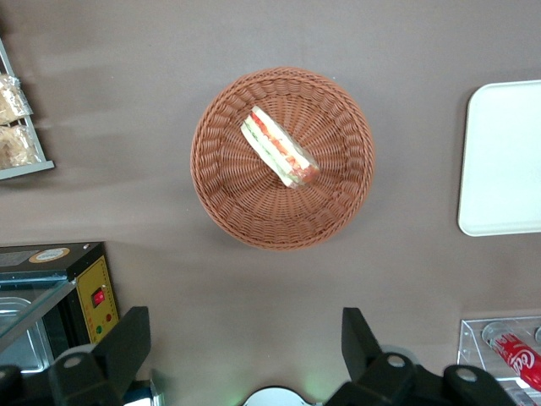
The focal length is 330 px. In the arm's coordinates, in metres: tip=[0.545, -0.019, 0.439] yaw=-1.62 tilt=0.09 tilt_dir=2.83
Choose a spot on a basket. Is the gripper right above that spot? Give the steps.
Basket: pixel (271, 216)
Going straight down, the gripper lands at: (270, 175)
Error right in the image: about 0.002 m
Error up in the image: about -0.073 m
Image right, in the arm's axes = (cos(yaw), sin(yaw)) = (cos(-1.62), sin(-1.62)) = (-0.049, -0.999)
Image up, in the arm's axes = (-sin(yaw), cos(yaw)) = (0.999, -0.049)
Move = error right * image right + error up * image up = 0.002 * (-0.049, -0.999) + (-0.073) * (0.999, -0.049) = (-0.073, 0.002) m
Goal = tip + move = (0.545, -0.019) + (-0.073, 0.002) = (0.472, -0.017) m
Distance to move = sqrt((-0.073)^2 + 0.002^2) = 0.073 m
Lined up (within 0.02 m)? 0.073 >= 0.02, so no
